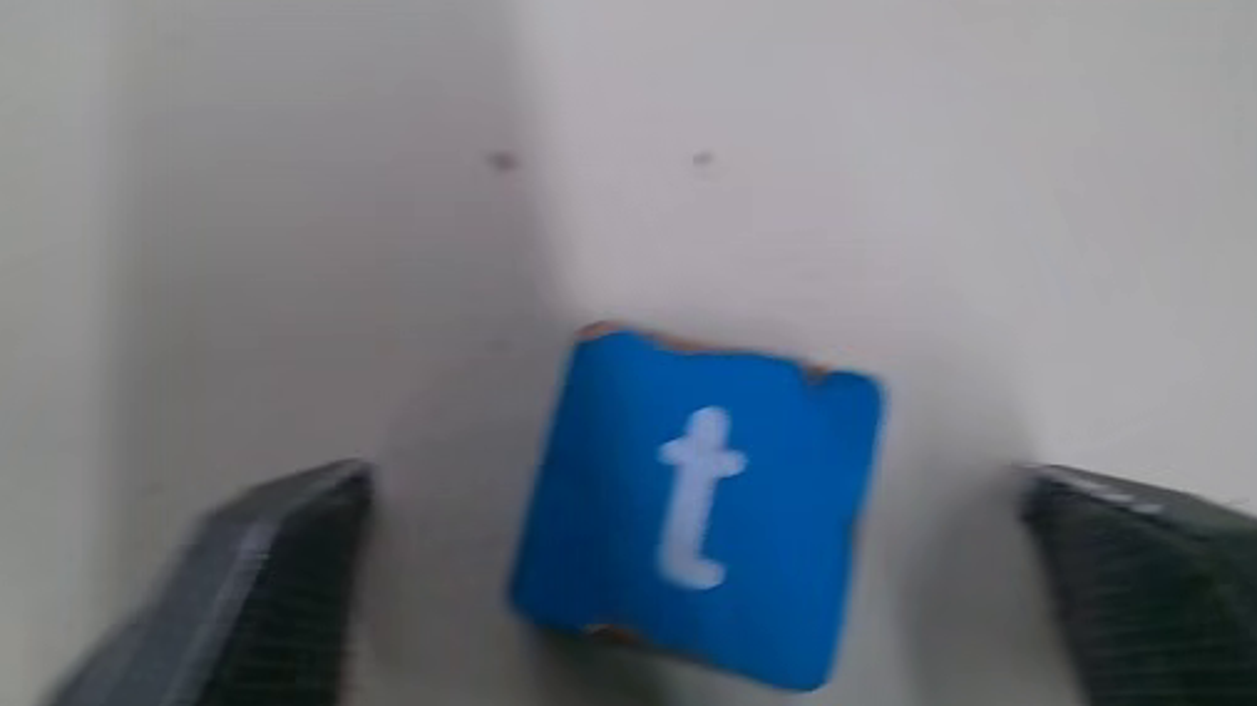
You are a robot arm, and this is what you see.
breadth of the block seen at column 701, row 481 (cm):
3
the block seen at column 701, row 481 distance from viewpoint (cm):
9
